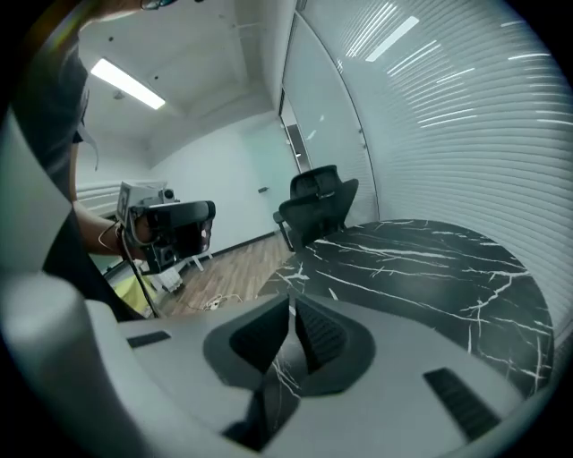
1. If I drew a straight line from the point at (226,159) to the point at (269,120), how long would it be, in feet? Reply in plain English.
About 4 ft, straight-line.
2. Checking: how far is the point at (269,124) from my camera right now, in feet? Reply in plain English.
7 ft from the camera.
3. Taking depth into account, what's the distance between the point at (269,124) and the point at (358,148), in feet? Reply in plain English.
Close to 7 ft.
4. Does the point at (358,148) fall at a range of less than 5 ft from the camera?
yep
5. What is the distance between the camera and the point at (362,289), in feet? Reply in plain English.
About 1 ft from the camera.
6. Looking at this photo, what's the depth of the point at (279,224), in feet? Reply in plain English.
4 ft.
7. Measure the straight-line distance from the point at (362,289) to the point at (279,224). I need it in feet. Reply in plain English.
Roughly 3 ft.
